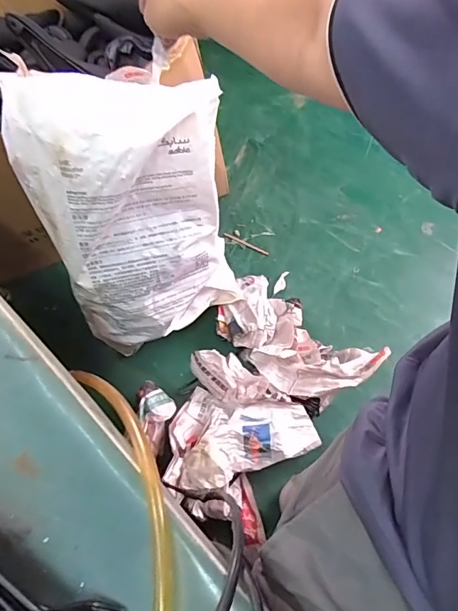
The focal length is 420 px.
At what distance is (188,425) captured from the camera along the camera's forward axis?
1.031 metres

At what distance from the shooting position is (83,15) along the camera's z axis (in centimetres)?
98.0

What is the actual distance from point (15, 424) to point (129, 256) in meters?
0.526

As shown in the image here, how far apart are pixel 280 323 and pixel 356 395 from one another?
262 millimetres

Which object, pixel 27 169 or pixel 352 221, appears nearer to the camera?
pixel 27 169

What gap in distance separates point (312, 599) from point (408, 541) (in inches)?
3.83

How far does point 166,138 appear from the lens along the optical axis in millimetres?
739

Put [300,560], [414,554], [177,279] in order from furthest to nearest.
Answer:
[177,279]
[300,560]
[414,554]

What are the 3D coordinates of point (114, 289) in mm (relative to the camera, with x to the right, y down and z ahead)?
(-239, -34, 897)

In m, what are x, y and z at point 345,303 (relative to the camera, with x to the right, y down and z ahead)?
(0.334, -0.008, 1.202)

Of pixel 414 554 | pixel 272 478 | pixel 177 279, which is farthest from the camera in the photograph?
pixel 272 478

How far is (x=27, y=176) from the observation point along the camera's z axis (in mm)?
762

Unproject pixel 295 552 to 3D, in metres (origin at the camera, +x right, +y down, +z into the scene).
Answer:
(0.063, 0.230, 0.401)

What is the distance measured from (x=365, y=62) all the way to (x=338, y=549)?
1.311 feet

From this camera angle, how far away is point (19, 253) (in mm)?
1143

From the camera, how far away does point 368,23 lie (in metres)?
0.223

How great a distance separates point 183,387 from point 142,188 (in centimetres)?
54.0

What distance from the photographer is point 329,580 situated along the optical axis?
38.4cm

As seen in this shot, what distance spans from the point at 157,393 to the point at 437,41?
3.132ft

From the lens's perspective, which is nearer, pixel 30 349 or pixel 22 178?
pixel 30 349

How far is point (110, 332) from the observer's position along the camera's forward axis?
1023 mm

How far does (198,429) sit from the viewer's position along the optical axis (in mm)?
1039

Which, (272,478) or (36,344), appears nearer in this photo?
(36,344)
